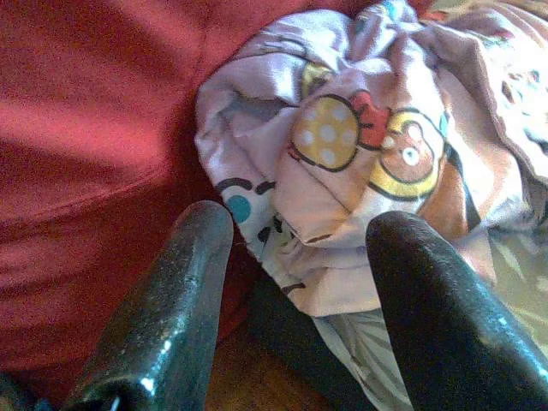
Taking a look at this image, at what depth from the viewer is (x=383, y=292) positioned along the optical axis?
0.096 m

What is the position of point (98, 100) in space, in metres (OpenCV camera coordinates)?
(-0.115, -0.069, 0.224)

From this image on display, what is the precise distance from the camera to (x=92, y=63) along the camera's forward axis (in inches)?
7.91

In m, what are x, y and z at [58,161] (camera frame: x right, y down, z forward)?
(-0.142, -0.029, 0.226)

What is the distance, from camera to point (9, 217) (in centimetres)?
23.6

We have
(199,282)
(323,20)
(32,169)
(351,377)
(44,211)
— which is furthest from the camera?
(351,377)

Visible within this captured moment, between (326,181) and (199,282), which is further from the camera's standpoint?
(326,181)

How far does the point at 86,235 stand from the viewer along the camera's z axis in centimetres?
30.4

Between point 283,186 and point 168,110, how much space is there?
12.2cm

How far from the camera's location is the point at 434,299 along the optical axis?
6.5 centimetres

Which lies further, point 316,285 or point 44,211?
point 316,285

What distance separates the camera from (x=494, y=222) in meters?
0.284

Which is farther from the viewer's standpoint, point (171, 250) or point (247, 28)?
point (247, 28)

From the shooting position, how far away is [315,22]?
377mm

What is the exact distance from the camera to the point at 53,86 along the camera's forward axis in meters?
0.192

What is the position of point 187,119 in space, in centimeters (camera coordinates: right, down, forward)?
(-8.5, -8.5, 33.7)

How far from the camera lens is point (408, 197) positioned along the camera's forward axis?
256 mm

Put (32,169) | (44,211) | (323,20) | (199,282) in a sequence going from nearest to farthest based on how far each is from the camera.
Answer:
(199,282)
(32,169)
(44,211)
(323,20)

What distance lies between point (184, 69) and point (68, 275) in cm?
21.6

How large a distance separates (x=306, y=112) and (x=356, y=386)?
0.351 metres

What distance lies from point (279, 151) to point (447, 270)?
258mm

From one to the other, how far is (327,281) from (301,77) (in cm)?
19.5

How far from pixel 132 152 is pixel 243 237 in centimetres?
13.3
